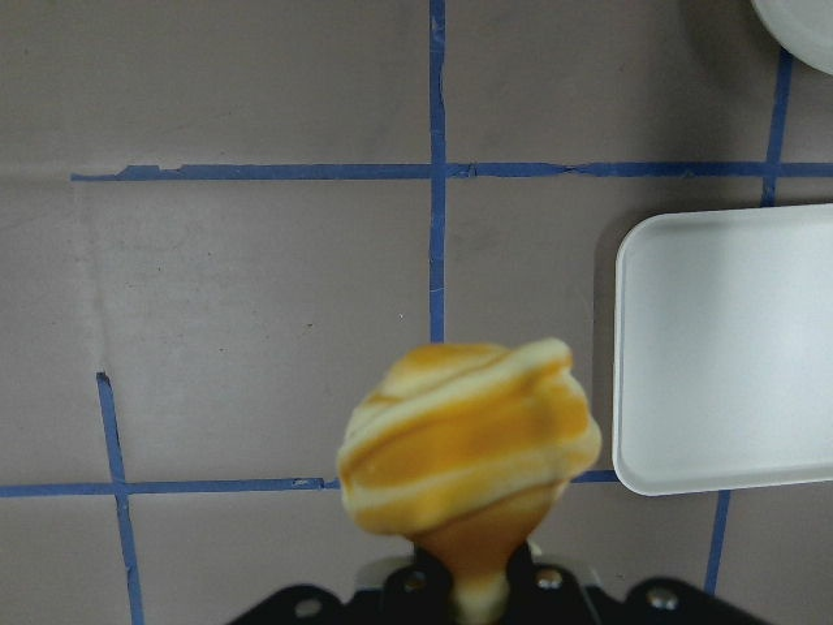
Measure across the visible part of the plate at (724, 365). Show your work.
Real size ≈ 22.2 cm
Edges: (723, 211), (723, 488)
Size in pixels = 488 - 211 = 277 px
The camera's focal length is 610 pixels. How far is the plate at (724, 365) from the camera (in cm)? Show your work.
Distance from the camera = focal length × real size / size in pixels = 610 × 22.2 / 277 = 48.9 cm
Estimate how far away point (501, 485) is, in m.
0.13
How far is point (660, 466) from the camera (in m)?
0.48
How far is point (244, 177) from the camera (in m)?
0.41
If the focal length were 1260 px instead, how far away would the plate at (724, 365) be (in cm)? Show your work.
Distance from the camera = focal length × real size / size in pixels = 1260 × 22.2 / 277 = 101.0 cm
